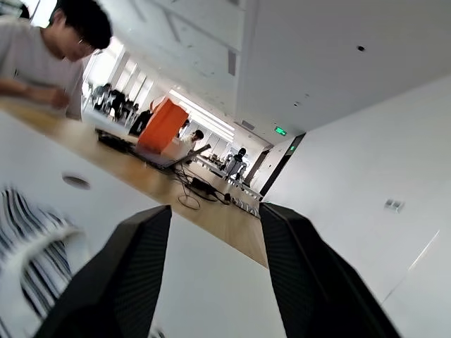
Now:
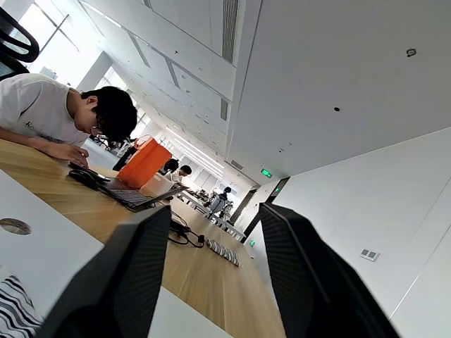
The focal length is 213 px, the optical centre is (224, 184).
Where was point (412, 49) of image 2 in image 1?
out of view
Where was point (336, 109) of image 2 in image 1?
[359, 48]
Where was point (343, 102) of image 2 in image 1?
[367, 40]
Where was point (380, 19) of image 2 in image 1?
out of view
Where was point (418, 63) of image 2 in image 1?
out of view
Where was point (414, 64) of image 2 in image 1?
out of view
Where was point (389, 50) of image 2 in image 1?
out of view
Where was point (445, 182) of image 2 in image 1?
out of view
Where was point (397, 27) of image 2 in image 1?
out of view
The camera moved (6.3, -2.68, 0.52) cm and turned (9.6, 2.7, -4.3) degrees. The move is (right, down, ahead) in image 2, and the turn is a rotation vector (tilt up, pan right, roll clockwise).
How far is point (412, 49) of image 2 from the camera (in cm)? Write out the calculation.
Same point in image 1: out of view, so can't triangulate
Depth ~ 123.7 cm
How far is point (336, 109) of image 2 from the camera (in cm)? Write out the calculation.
Same point in image 1: (359, 48)
Lens distortion: small
Without the rotation = (359, 48) rotated by (-9.6, -2.7, 4.3) degrees = (343, 105)
Disparity in x = 343 - 336 = 7 px, too small to triangulate
Depth ~ 195.5 cm
